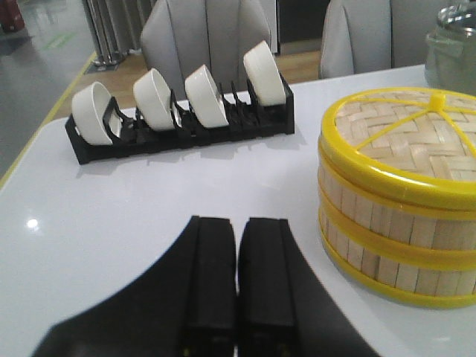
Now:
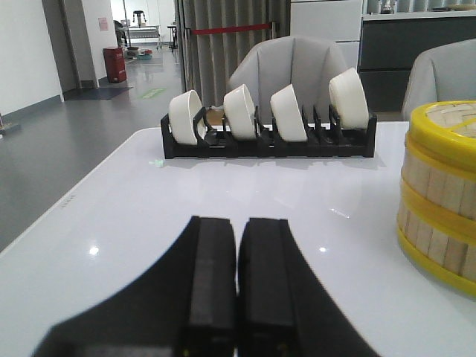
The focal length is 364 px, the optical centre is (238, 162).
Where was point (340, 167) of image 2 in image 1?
[264, 150]
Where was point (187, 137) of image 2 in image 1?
[99, 137]
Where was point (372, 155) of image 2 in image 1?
[293, 131]
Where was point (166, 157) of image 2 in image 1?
[81, 162]
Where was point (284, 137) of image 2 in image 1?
[205, 124]
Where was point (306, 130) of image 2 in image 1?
[227, 110]
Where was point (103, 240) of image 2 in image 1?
[23, 294]
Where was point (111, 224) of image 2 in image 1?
[29, 269]
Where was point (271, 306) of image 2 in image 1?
on the gripper
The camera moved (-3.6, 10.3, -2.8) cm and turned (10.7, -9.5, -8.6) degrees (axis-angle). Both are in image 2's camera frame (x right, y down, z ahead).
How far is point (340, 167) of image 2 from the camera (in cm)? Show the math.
Match in image 1: (264, 150)
Lens distortion: small
With the camera's turn undone = (264, 150) rotated by (-10.7, 9.5, 8.6) degrees = (323, 228)
Disparity in y = 228 − 167 = 61 px
Pixels from centre = 228 − 162 = 66 px
Depth = (focal length × move down − pixels from centre × move ahead) ÷ disparity = (364 × 10.3 − 66 × (-2.8)) ÷ 61 = (3749.2 − (-184.8)) ÷ 61 = 3934 ÷ 61 = 64.5 cm
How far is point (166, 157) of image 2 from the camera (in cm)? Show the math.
Match in image 1: (81, 162)
Lens distortion: small
With the camera's turn undone = (81, 162) rotated by (-10.7, 9.5, 8.6) degrees = (144, 210)
Disparity in y = 210 − 157 = 53 px
Pixels from centre = 210 − 162 = 48 px
Depth = (focal length × move down − pixels from centre × move ahead) ÷ disparity = (364 × 10.3 − 48 × (-2.8)) ÷ 53 = (3749.2 − (-134.4)) ÷ 53 = 3883.6 ÷ 53 = 73.3 cm
